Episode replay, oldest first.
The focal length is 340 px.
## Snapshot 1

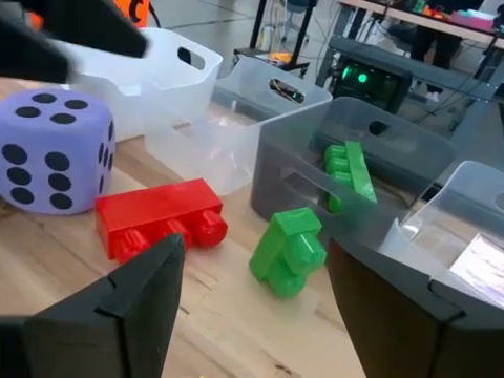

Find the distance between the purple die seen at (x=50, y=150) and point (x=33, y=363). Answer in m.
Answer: 0.235 m
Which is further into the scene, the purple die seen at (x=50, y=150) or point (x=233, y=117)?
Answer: point (x=233, y=117)
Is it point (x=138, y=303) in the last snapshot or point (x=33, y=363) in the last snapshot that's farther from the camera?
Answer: point (x=138, y=303) in the last snapshot
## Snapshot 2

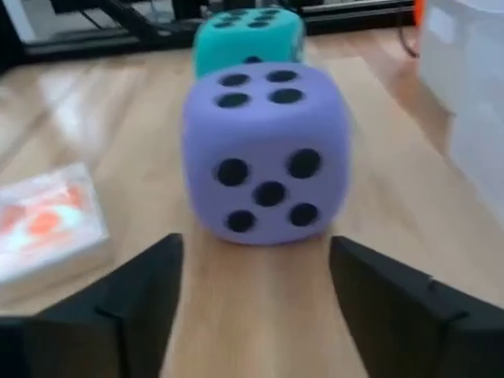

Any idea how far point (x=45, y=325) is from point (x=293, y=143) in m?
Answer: 0.130 m
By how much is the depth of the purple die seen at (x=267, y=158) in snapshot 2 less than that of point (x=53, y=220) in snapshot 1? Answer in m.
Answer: 0.107 m
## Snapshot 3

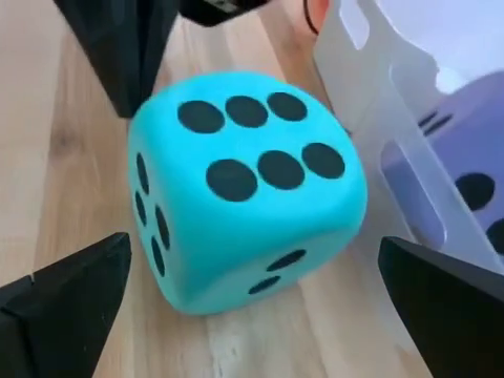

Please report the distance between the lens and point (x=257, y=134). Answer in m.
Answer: 0.117 m
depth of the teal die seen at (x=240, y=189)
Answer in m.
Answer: 0.104 m
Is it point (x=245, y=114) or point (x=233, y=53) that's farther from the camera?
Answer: point (x=233, y=53)
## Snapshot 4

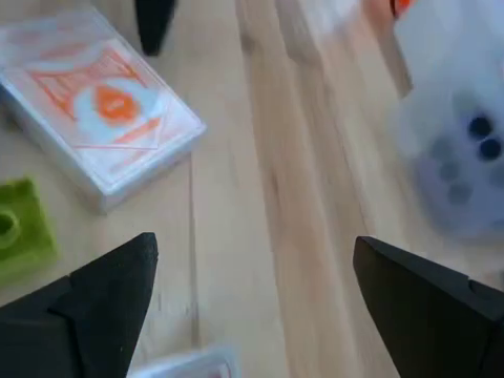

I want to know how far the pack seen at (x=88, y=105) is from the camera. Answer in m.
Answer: 0.148 m
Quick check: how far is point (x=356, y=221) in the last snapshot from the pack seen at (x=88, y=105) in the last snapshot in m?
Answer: 0.175 m
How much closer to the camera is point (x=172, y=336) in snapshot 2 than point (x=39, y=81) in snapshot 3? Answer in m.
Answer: 0.058 m
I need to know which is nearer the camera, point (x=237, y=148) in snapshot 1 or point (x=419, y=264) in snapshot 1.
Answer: point (x=419, y=264) in snapshot 1
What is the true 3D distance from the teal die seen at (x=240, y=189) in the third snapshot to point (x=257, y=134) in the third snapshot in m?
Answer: 0.024 m
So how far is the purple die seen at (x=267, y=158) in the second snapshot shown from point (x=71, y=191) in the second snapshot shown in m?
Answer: 0.141 m
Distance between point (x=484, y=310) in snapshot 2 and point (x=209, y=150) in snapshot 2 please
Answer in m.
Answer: 0.117 m
